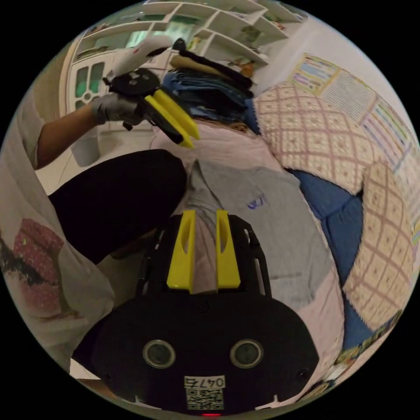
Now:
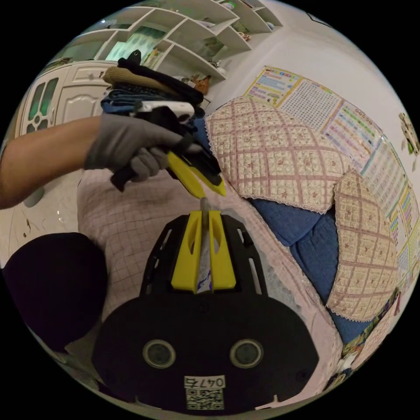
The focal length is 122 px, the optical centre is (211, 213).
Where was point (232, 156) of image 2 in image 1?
[277, 133]
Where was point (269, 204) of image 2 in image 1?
[306, 176]
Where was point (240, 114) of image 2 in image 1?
[284, 98]
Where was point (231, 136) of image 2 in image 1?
[276, 116]
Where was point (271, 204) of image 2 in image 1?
[307, 175]
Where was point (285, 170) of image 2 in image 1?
[321, 149]
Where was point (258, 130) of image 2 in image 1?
[300, 113]
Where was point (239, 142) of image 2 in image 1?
[283, 122]
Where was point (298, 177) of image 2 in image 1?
[332, 156]
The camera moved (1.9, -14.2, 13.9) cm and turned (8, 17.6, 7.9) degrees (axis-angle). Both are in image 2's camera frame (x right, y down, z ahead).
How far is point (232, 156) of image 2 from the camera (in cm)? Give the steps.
In image 1: (277, 133)
Lens distortion: too large to triangulate
Depth ≈ 69.7 cm
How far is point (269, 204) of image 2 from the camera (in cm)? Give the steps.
In image 1: (306, 176)
Lens distortion: too large to triangulate
Depth ≈ 61.0 cm
